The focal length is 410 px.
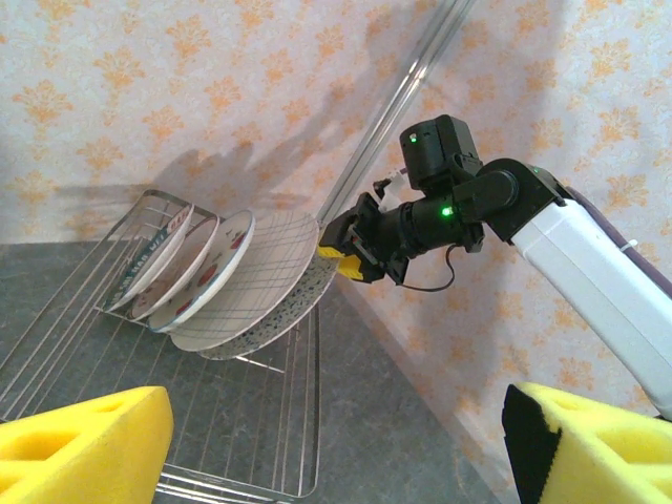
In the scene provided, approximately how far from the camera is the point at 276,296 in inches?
19.15

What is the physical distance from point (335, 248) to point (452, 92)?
1.458 feet

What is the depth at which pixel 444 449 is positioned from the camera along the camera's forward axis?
2.263ft

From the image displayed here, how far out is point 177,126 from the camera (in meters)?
0.60

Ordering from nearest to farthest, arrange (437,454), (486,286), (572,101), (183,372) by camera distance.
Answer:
(183,372) < (572,101) < (437,454) < (486,286)

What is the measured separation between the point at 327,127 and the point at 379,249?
394 millimetres

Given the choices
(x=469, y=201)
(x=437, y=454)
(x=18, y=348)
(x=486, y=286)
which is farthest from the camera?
(x=486, y=286)

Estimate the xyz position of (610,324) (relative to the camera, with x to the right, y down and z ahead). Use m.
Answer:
(0.216, 0.055, 0.315)

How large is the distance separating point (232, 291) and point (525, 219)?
1.205 feet

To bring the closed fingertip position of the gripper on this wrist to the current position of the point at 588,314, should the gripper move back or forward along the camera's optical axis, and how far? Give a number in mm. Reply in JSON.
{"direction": "forward", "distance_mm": 232}

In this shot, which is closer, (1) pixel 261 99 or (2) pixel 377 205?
(2) pixel 377 205

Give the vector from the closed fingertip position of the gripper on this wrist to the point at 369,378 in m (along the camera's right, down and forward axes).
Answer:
(0.066, 0.187, 0.634)

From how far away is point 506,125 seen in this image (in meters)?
0.69

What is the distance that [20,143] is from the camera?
1.626ft

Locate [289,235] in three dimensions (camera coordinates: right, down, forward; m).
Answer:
(-0.059, -0.024, 0.583)

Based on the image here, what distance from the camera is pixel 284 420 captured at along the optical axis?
582 mm

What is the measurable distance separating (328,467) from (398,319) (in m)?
0.37

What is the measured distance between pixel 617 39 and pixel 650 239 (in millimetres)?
284

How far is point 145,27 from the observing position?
48.4 centimetres

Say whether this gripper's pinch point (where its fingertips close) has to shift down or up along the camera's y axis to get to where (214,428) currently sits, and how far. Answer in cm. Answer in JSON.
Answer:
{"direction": "down", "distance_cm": 19.0}

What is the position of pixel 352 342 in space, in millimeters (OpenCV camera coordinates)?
(40, 168, 775)

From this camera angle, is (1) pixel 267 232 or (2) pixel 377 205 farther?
(1) pixel 267 232

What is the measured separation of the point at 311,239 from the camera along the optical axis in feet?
1.74

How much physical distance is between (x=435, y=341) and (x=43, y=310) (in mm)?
644

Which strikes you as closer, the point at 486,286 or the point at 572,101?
the point at 572,101

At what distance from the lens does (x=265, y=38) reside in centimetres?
58.0

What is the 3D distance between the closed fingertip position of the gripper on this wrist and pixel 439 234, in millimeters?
343
